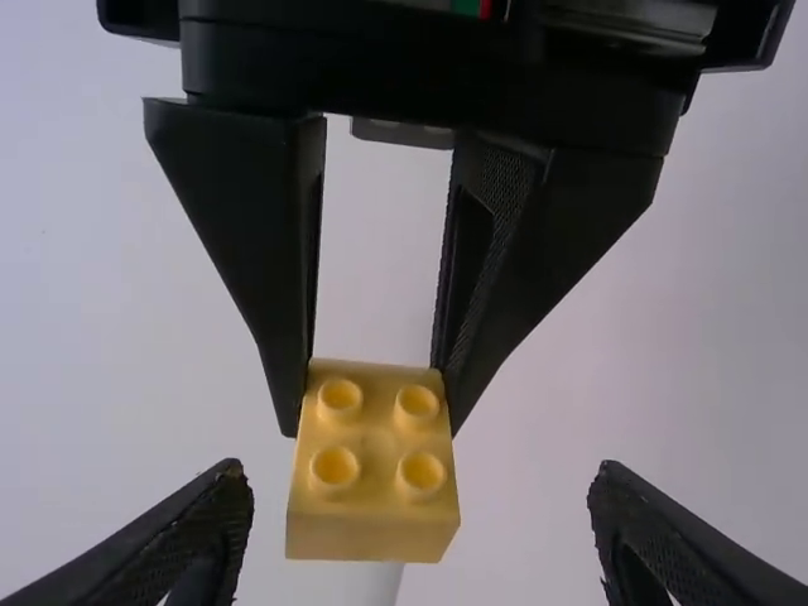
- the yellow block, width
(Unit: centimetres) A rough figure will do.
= 3
